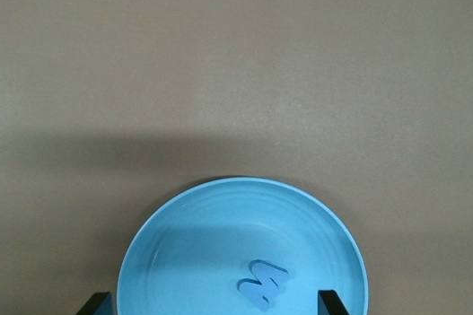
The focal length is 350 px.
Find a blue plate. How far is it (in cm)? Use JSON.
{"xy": [225, 268], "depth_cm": 28.8}
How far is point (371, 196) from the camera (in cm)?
29.1
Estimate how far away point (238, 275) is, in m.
0.29
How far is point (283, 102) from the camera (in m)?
0.28
